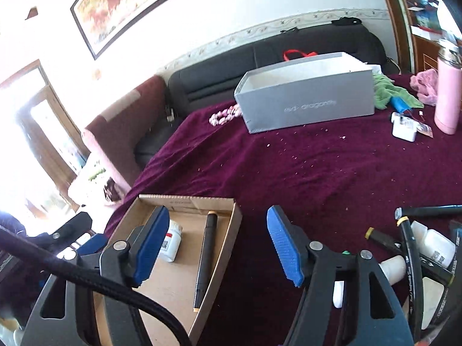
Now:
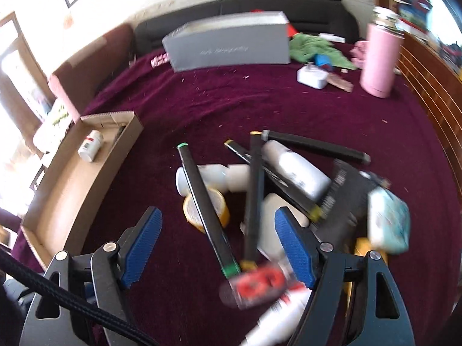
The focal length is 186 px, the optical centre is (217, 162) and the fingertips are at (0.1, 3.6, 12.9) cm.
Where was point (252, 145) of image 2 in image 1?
[406, 236]
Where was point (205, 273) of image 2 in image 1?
out of view
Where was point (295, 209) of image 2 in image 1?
[438, 284]
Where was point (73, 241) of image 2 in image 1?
out of view
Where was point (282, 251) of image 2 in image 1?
out of view
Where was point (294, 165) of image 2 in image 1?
[436, 243]
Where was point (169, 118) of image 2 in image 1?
[277, 203]
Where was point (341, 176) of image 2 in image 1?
[458, 237]
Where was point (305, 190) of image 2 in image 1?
[443, 263]
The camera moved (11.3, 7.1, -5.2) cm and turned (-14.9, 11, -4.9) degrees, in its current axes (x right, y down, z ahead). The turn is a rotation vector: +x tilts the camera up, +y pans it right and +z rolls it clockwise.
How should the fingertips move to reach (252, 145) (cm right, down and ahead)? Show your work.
Same point in image 1: (406, 236)
Lens distortion: too large to triangulate
Depth ≈ 19.3 cm
Right of the camera = (x - centre x) * depth / focal length = (252 - 217) * 19.3 / 186 = 3.6 cm
Down from the camera = (y - centre y) * depth / focal length = (145 - 162) * 19.3 / 186 = -1.8 cm
From the fingertips = (right, down, depth) - fingertips = (3.6, -1.8, 19.3) - (0.1, 3.6, 12.9) = (3.5, -5.4, 6.4) cm
Between the fingers? no
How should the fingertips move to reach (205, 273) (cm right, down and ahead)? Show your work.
Same point in image 1: out of view, so can't triangulate
Depth ≈ 15.6 cm
Right of the camera ≈ -1.2 cm
Down from the camera ≈ 10.7 cm
From the fingertips = (right, down, depth) - fingertips = (-1.2, 10.7, 15.6) - (0.1, 3.6, 12.9) = (-1.3, 7.1, 2.7) cm
Between the fingers? no
